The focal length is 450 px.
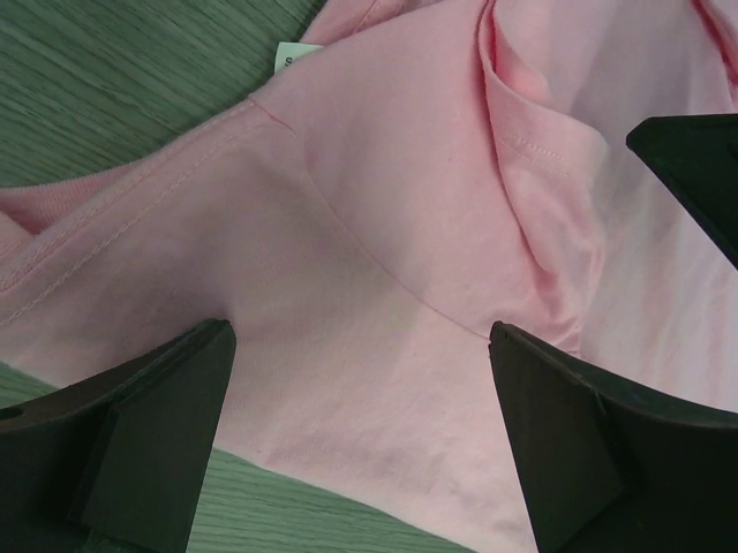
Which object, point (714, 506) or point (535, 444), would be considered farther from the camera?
point (535, 444)

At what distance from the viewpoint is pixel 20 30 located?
0.373 ft

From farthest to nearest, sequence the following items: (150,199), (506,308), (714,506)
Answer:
(506,308) > (150,199) > (714,506)

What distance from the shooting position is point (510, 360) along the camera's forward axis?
0.13 meters

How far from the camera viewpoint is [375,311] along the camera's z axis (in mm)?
180

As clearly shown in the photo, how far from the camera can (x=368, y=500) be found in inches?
7.91

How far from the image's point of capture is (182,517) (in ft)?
0.36

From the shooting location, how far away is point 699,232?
1.002 ft

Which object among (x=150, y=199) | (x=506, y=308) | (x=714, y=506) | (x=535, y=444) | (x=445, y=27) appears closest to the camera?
(x=714, y=506)

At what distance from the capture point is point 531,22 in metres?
0.19

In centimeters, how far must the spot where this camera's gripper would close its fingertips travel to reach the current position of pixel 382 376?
4.7

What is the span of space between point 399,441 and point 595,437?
0.432ft

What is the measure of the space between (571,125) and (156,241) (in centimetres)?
16.1

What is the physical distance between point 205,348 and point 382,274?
0.250 feet

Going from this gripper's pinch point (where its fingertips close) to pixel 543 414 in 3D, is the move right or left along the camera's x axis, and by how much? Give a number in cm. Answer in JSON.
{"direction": "right", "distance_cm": 4.4}

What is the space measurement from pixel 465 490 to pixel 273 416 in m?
0.12

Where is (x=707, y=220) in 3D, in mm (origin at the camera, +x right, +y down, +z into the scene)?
(127, -22, 169)

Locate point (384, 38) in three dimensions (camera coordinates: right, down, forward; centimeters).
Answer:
(0.5, -8.1, 15.2)

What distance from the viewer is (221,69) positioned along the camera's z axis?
5.46 inches

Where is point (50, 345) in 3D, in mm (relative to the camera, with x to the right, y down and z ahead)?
(-91, 19, 128)

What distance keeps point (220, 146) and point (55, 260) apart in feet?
0.18

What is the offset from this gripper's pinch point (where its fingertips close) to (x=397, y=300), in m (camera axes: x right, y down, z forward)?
(0.014, -0.010, 0.035)

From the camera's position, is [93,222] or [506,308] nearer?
[93,222]

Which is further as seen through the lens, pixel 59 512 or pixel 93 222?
pixel 93 222

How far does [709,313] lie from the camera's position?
1.110 feet

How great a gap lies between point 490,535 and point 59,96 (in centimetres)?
27.9

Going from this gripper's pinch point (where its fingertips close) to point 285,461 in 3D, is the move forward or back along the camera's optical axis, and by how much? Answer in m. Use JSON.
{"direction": "forward", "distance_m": 0.026}
